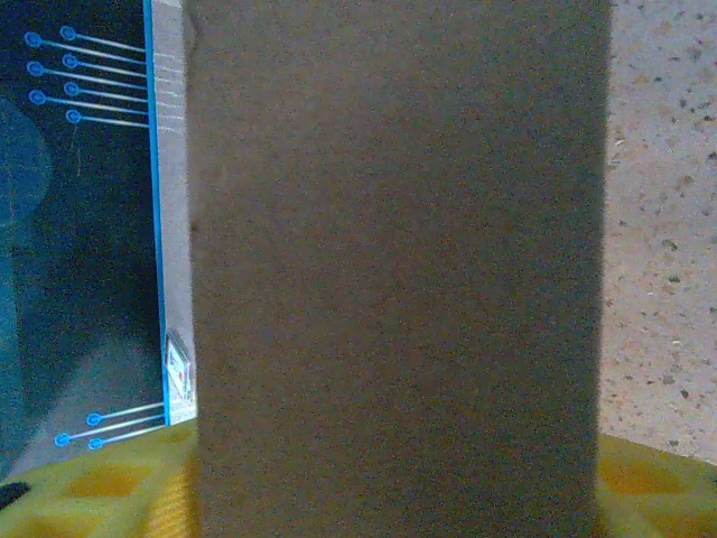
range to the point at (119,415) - 25.7 inches.
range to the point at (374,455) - 2.2 inches.
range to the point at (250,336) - 2.2 inches.
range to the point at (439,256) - 2.1 inches.
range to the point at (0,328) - 22.2 inches.
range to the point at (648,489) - 2.7 inches.
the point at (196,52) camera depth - 2.1 inches.
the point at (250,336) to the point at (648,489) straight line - 2.6 inches.
